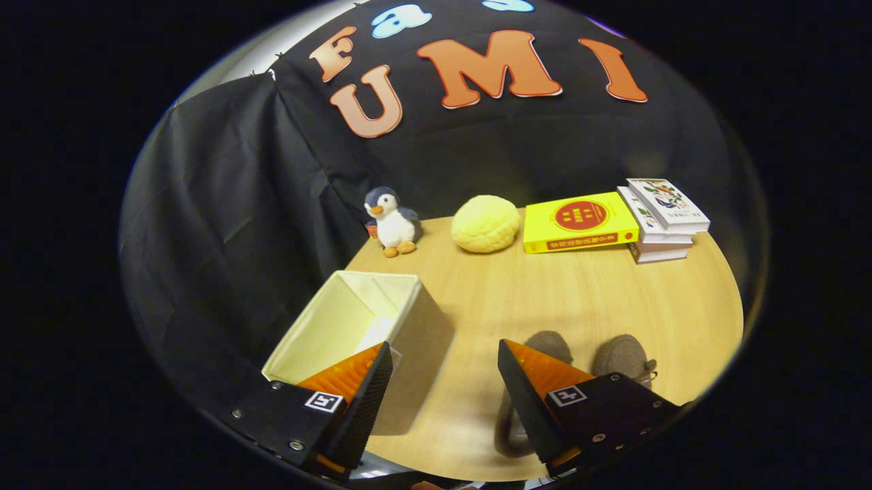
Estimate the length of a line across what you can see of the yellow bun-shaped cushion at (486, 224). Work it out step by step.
Real size ≈ 15.6 cm
Opposite edges: (452, 224), (519, 224)
Size in pixels = 519 − 452 = 67 px
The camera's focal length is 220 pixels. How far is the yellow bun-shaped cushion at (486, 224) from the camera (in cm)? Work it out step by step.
Depth = focal length × real size ÷ size in pixels = 220 × 15.6 ÷ 67 = 51.2 cm
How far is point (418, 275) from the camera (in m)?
0.555
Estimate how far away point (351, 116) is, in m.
0.647
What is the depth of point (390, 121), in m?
0.631
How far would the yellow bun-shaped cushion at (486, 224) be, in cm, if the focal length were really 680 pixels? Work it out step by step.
Depth = focal length × real size ÷ size in pixels = 680 × 15.6 ÷ 67 = 158.3 cm
